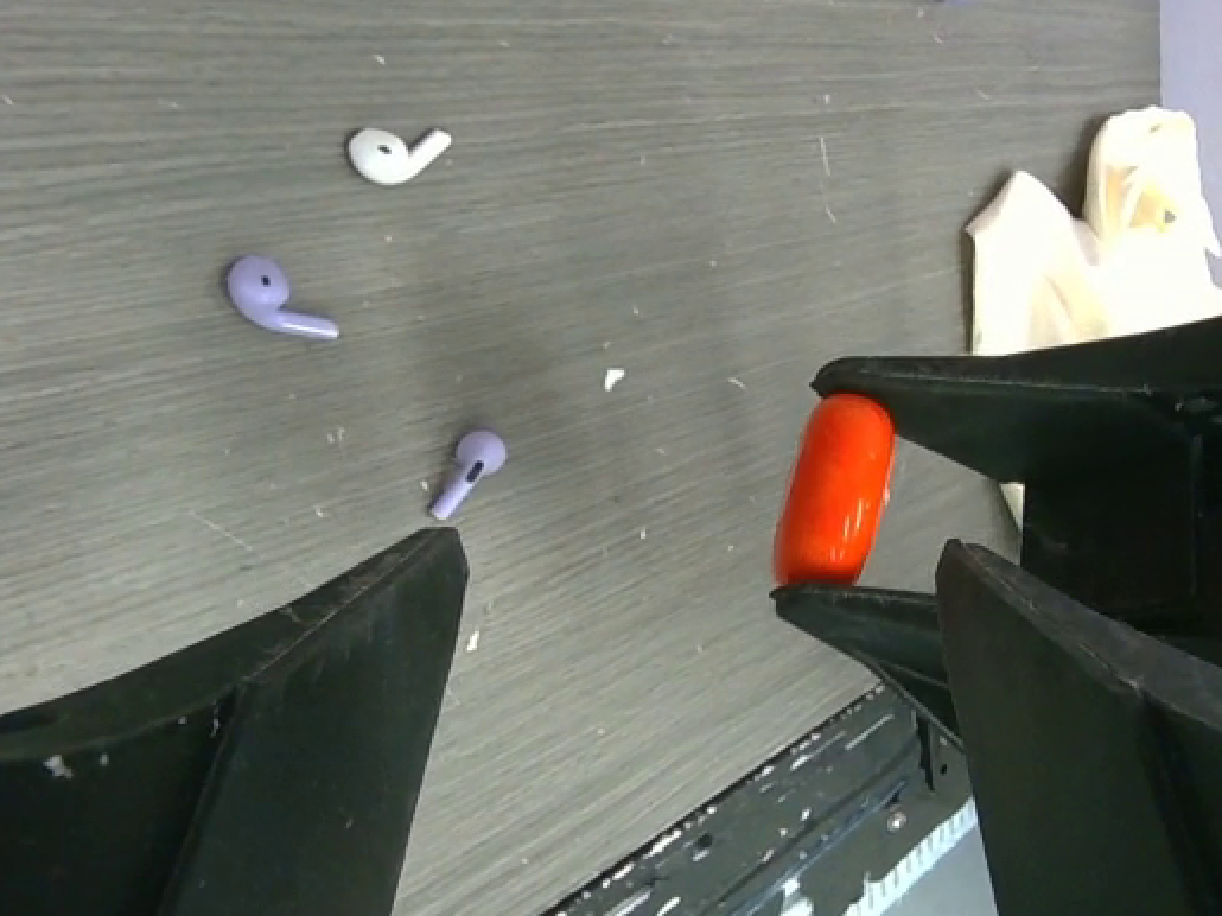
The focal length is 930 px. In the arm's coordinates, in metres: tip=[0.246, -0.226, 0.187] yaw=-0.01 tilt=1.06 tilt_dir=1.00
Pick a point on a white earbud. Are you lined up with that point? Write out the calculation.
White earbud: pixel (395, 155)
Spot straight below the gripper: (300, 477)
Gap right in the image ≈ 0.022 m
Gap up in the image ≈ 0.095 m
Image right, in the arm's axes = (cos(yaw), sin(yaw)) = (cos(-0.01), sin(-0.01)) = (1.000, -0.010)
Image up, in the arm's axes = (-sin(yaw), cos(yaw)) = (0.010, 1.000)
Move = gap right × image right + gap up × image up = 0.022 × (1.000, -0.010) + 0.095 × (0.010, 1.000) = (0.023, 0.095) m
Target = tip + move = (0.246, -0.226) + (0.023, 0.095) = (0.269, -0.131) m
Length of the move = √(0.023² + 0.095²) = 0.098 m
Lined up (within 0.02 m)? 0.098 ≥ 0.02, so no
